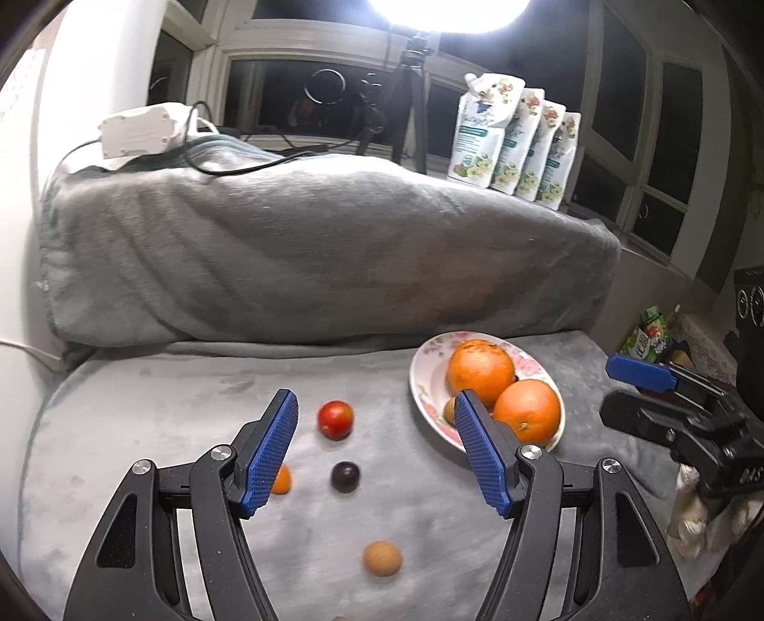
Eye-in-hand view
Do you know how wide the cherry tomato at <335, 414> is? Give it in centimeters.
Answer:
About 3.0 centimeters.
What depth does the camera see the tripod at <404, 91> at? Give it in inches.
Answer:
About 11.9 inches.
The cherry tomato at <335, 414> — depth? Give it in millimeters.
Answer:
About 233 millimeters.
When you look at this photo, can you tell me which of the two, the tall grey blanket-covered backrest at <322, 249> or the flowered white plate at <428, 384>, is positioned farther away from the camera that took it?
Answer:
The flowered white plate.
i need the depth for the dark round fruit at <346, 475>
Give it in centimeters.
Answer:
About 19.6 centimeters.
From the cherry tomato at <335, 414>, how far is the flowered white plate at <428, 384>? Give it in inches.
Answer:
About 4.0 inches.
